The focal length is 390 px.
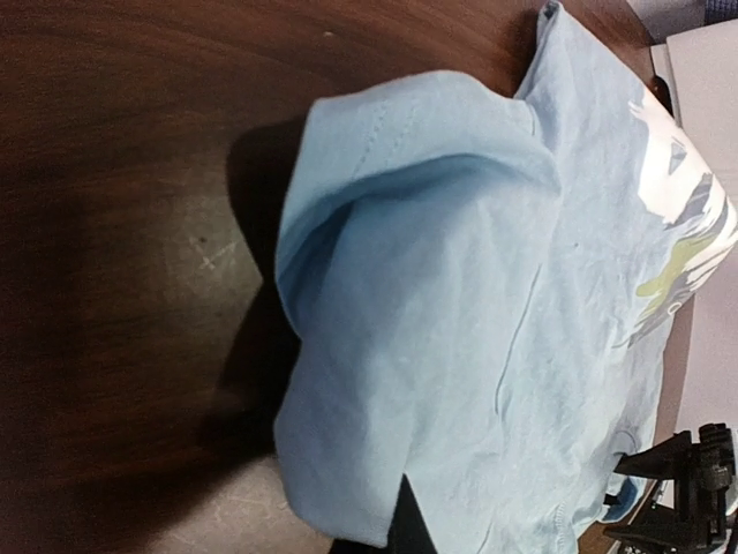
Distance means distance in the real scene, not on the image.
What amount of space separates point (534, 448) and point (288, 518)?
13.0 centimetres

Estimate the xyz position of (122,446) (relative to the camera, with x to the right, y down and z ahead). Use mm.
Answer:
(-63, 39, 76)

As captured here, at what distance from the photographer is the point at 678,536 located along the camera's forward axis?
7.60 inches

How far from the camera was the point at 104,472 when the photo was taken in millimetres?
73

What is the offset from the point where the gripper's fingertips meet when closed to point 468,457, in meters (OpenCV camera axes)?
(0.034, 0.014, 0.048)

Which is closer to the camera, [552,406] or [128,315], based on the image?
[128,315]

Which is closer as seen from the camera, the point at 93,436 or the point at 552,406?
the point at 93,436

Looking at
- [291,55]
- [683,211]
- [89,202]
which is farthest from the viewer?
[683,211]

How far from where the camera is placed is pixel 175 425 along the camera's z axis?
8.5cm

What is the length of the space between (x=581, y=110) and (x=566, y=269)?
7.8 centimetres

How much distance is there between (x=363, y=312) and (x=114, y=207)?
0.06 meters

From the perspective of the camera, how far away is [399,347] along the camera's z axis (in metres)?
0.08

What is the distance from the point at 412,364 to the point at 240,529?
7.5 centimetres

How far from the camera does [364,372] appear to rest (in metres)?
0.08

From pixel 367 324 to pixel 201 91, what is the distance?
71mm

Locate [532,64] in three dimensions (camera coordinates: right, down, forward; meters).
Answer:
(0.071, -0.104, 0.150)

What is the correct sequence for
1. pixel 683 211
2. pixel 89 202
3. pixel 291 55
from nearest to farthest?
pixel 89 202, pixel 291 55, pixel 683 211

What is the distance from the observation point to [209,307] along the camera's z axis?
8.9 cm

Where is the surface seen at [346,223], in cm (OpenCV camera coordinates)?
(-0.7, -1.5, 8.9)

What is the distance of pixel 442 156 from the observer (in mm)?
90

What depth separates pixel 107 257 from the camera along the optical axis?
74 millimetres

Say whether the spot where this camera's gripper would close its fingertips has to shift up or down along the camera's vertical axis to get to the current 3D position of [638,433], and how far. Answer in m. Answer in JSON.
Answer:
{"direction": "down", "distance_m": 0.085}

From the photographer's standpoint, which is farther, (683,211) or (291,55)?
(683,211)

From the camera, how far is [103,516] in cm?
7.2

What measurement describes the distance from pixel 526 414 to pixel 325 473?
0.401ft

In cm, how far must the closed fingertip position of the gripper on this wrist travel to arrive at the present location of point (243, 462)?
3.9

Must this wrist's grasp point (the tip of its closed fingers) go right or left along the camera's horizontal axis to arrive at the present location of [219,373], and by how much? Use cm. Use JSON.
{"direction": "left", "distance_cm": 4.2}
